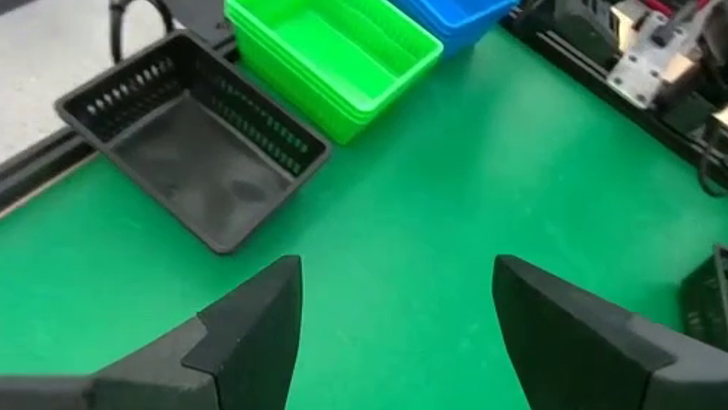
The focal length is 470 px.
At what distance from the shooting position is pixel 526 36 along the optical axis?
1.753 feet

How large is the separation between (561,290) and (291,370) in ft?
0.176

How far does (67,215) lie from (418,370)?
27.4cm

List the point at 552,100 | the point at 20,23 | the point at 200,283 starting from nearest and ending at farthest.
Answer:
the point at 200,283 < the point at 552,100 < the point at 20,23

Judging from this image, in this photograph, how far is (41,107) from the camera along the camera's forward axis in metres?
1.267

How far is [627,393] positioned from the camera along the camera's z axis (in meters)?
0.062

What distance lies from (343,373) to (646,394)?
0.941 feet

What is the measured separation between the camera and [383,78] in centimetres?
44.1

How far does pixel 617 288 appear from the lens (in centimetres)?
41.4

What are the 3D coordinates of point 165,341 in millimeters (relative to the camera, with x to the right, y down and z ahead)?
(-28, 19, 66)

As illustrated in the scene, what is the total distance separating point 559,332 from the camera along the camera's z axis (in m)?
0.078

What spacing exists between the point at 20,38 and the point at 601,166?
1608mm

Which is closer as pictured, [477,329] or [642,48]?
[477,329]

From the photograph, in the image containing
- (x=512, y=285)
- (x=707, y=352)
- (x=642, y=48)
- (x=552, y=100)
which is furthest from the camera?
(x=642, y=48)

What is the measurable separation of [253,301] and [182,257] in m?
0.279

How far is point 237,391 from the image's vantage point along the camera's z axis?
6.6cm

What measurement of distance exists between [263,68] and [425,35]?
142 millimetres

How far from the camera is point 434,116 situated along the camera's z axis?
17.85 inches

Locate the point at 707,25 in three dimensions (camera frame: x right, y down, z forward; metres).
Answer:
(0.331, -0.174, 0.449)

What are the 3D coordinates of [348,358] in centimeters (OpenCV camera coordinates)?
(-1.1, 10.8, 33.1)

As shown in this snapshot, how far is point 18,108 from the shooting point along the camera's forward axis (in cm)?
124.9

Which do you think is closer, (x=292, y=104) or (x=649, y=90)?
(x=292, y=104)

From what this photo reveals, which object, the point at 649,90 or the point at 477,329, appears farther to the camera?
the point at 649,90
